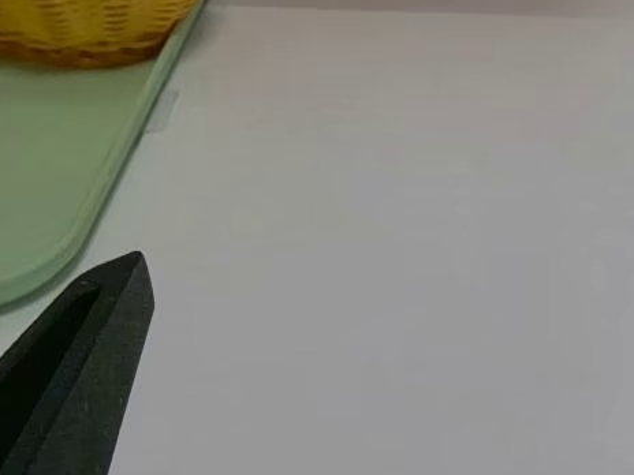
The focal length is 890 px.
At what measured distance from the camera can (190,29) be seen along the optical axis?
1.363 ft

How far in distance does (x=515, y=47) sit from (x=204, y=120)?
142 mm

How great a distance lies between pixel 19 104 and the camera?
362 millimetres

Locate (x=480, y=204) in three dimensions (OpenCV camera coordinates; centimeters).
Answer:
(5.6, -1.1, 30.2)

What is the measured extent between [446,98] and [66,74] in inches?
6.11

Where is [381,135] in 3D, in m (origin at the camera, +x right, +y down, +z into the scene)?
(0.025, -0.038, 0.339)

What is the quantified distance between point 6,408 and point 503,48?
0.339 m

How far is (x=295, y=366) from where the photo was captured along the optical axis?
0.807ft

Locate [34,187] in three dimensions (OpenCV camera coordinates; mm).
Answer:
(-95, -16, 318)

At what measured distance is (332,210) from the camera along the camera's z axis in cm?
30.2

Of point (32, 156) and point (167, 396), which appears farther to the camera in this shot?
point (32, 156)

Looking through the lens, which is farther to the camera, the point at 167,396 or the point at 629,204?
the point at 629,204

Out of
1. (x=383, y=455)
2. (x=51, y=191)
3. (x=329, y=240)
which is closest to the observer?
(x=383, y=455)

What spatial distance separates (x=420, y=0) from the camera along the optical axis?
17.10 inches

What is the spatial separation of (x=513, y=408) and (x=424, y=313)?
44mm

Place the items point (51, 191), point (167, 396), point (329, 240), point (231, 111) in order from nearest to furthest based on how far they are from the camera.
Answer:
point (167, 396) < point (329, 240) < point (51, 191) < point (231, 111)

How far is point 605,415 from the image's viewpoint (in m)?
0.226

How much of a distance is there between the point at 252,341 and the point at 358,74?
0.526 ft

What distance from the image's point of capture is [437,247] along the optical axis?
0.285 metres

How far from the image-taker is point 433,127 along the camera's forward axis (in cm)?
34.3

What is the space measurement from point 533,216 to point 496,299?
1.81 inches

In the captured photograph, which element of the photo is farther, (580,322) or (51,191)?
(51,191)

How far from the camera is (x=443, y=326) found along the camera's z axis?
0.256 m
